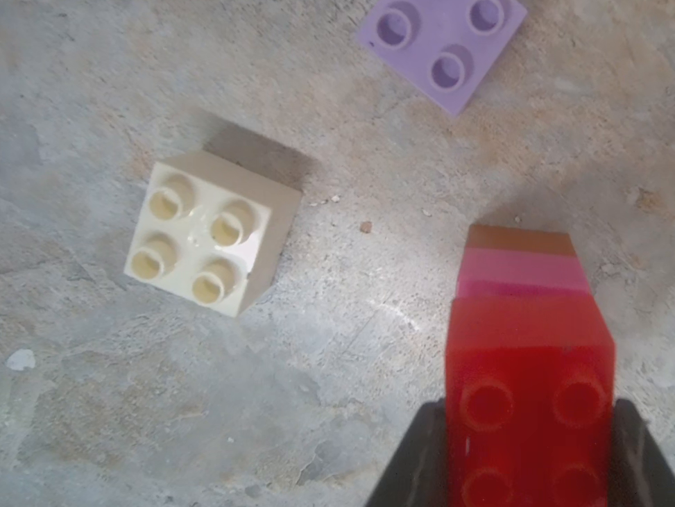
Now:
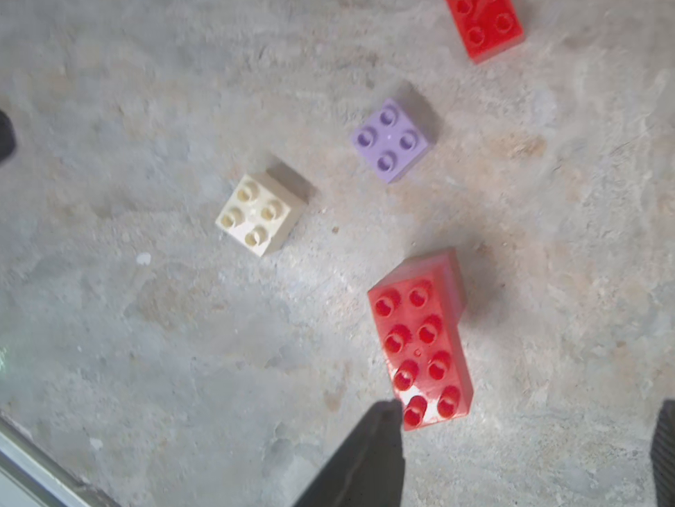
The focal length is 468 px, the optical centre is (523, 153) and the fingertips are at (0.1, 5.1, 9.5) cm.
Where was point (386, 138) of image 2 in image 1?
[438, 19]
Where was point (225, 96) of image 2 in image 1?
[78, 16]
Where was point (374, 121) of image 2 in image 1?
out of view
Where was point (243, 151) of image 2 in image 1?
[148, 120]
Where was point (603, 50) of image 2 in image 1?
out of view
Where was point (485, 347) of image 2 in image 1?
[673, 363]
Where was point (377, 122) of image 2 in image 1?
out of view
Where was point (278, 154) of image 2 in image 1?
[218, 110]
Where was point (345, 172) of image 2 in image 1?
[359, 115]
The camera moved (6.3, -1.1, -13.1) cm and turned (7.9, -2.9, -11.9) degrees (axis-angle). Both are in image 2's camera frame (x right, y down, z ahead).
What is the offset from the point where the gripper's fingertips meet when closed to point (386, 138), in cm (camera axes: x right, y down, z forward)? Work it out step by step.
Match in image 1: (438, 19)
Lens distortion: small
Without the rotation = (438, 19) rotated by (-7.9, 2.9, 11.9) degrees = (486, 75)
Shift in x = 486 - 386 = 100 px
Pixels from centre = 486 - 523 = -37 px
Depth = (focal length * move right - pixels from centre * move ahead) / shift = (468 * 6.3 - (-37) * (-13.1)) / 100 = (2948.4 - 484.7) / 100 = 2463.7 / 100 = 24.6 cm
Right of the camera = (x - centre x) * depth / focal length = (386 - 523) * 24.6 / 468 = -7.2 cm
Down from the camera = (y - centre y) * depth / focal length = (138 - 153) * 24.6 / 468 = -0.8 cm
Offset = (right, down, depth) - fingertips = (-7.2, -0.8, 24.6) - (0.1, 5.1, 9.5) = (-7.3, -5.9, 15.1) cm
Between the fingers? no
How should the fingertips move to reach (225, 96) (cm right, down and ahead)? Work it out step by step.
Match in image 1: (78, 16)
Lens distortion: small
Without the rotation = (78, 16) rotated by (-7.9, 2.9, 11.9) degrees = (165, 9)
Shift in y = 9 - 96 = -87 px
Pixels from centre = 9 - 153 = -144 px
Depth = (focal length * move down - pixels from centre * move ahead) / shift = (468 * (-1.1) - (-144) * (-13.1)) / (-87) = (-514.8 - 1886.4) / (-87) = -2401.2 / (-87) = 27.6 cm
Right of the camera: about -17.5 cm
Down from the camera: about -3.2 cm
Offset = (right, down, depth) - fingertips = (-17.5, -3.2, 27.6) - (0.1, 5.1, 9.5) = (-17.6, -8.3, 18.1) cm
Between the fingers? no
